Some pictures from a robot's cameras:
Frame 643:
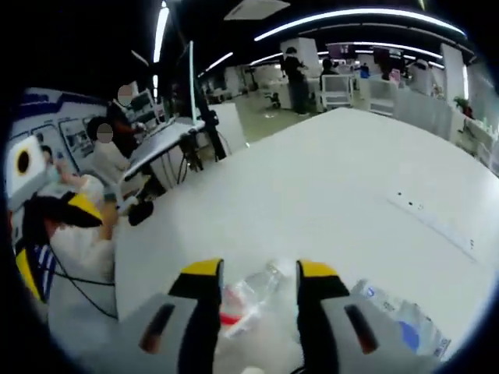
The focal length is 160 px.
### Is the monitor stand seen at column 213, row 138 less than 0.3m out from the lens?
Nope.

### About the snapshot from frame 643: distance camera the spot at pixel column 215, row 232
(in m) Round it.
0.29m.

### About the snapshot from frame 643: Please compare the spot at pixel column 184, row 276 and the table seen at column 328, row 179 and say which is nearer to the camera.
The spot at pixel column 184, row 276.

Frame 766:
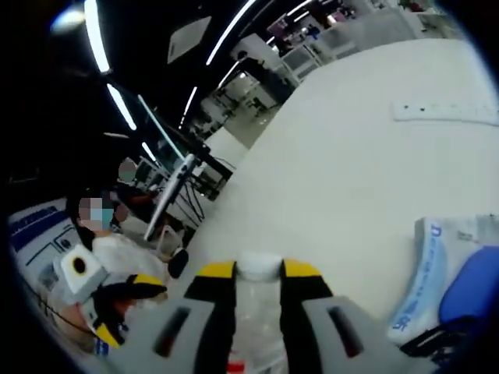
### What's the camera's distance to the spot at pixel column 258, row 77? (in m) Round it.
2.71m.

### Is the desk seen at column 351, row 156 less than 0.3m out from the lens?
Yep.

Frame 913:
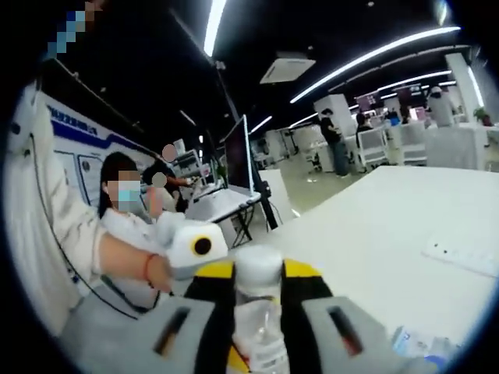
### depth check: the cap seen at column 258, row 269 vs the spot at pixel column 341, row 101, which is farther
The spot at pixel column 341, row 101.

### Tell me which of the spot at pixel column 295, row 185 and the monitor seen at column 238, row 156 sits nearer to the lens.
The monitor seen at column 238, row 156.

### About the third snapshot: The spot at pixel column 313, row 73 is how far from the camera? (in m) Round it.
3.26m.

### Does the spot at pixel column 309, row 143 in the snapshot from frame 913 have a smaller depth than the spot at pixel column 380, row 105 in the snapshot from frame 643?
Nope.

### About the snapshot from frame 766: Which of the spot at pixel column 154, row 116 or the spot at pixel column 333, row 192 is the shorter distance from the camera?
The spot at pixel column 333, row 192.

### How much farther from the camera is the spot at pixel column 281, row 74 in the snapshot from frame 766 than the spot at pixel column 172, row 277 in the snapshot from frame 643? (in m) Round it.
2.52m.

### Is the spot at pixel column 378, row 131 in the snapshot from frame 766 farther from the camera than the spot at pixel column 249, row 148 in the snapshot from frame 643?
Nope.

